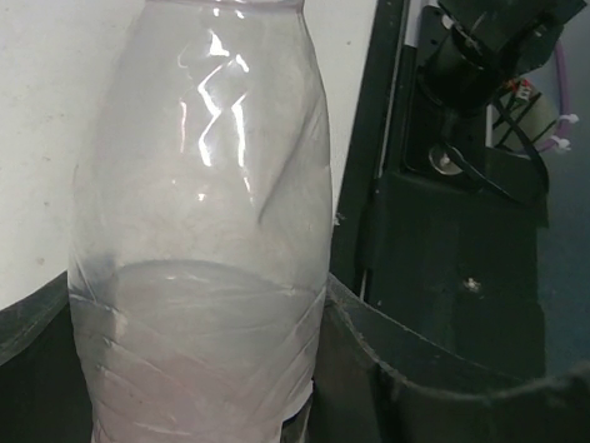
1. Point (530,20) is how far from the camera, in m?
0.373 m
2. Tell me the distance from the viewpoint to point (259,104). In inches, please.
3.4 in
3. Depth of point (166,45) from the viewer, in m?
0.084 m
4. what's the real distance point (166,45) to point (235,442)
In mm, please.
73 mm
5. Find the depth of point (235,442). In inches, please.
4.0 in
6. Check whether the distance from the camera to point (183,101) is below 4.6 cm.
No
